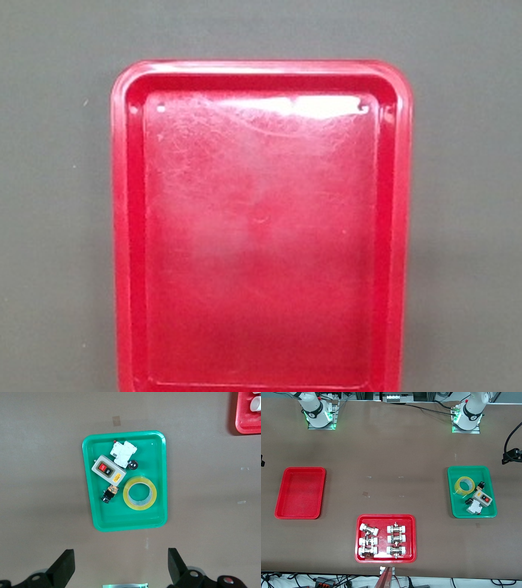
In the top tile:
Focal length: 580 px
how far away is the red tray at (264, 259) from the spot at pixel (482, 354)
0.231 meters or so.
Checking: how far is the spot at pixel (320, 115) from my camera right now?
Looks like 0.540 meters.
Tell me the distance between the camera and the red tray at (264, 259).
About 0.553 meters.
Quick one: depth of the spot at pixel (184, 81)?
Estimated at 0.524 meters.
Let me know the depth of the spot at pixel (241, 379).
0.563 meters.
Report the depth value at the spot at pixel (482, 354).
Roughly 0.556 meters.
Range to the spot at pixel (175, 296)?
The depth is 0.557 meters.
I'd like the distance from the camera to the spot at pixel (277, 296).
Around 0.555 meters.
